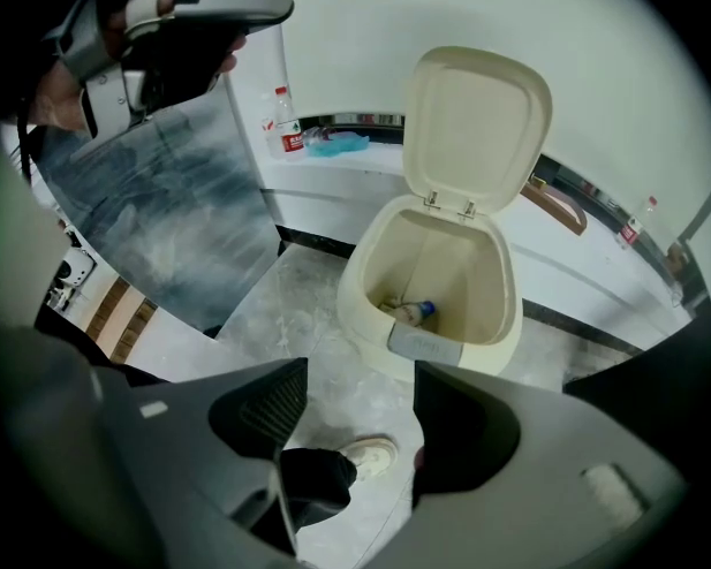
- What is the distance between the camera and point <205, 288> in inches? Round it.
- 20 inches
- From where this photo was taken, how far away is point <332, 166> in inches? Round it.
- 17 inches
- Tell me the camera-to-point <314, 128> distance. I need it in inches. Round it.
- 22 inches
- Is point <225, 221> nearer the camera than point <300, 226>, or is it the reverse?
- point <225, 221>
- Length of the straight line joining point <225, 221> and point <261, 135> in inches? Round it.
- 13 inches
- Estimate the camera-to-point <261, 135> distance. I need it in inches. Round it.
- 17 inches
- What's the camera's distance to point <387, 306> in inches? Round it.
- 22 inches
